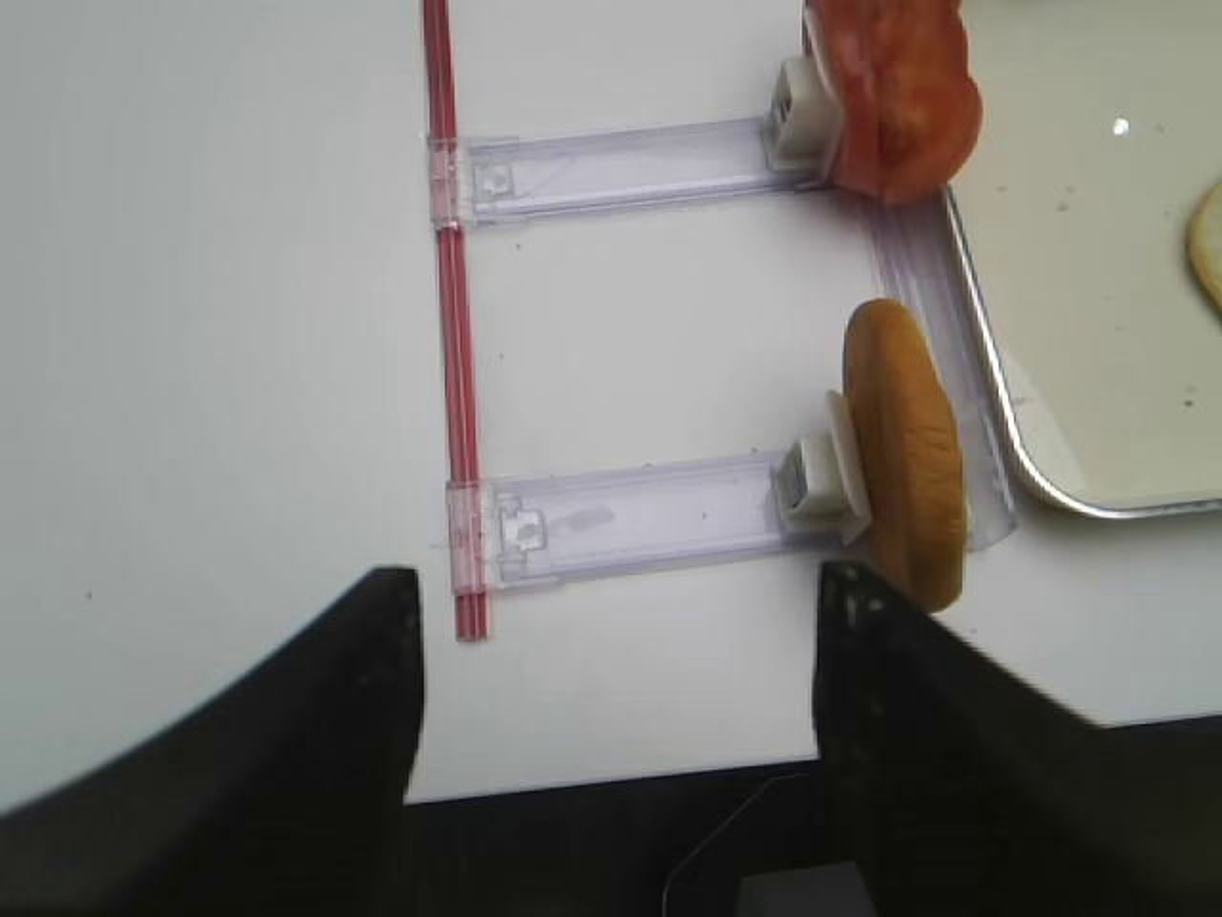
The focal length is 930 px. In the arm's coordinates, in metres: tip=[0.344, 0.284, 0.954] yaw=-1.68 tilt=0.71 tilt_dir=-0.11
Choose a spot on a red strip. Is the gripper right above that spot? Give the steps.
Red strip: pixel (443, 123)
Going straight down, the gripper lands at: (612, 700)
Gap right in the image ≈ -0.066 m
Gap up in the image ≈ 0.223 m
Image right, in the arm's axes = (cos(yaw), sin(yaw)) = (cos(-1.68), sin(-1.68)) = (-0.109, -0.994)
Image up, in the arm's axes = (-sin(yaw), cos(yaw)) = (0.994, -0.109)
Move = gap right × image right + gap up × image up = -0.066 × (-0.109, -0.994) + 0.223 × (0.994, -0.109) = (0.229, 0.041) m
Goal = tip + move = (0.344, 0.284) + (0.229, 0.041) = (0.573, 0.325) m
Distance to move = √(0.229² + 0.041²) = 0.233 m
Lined up (within 0.02 m)? 0.233 ≥ 0.02, so no
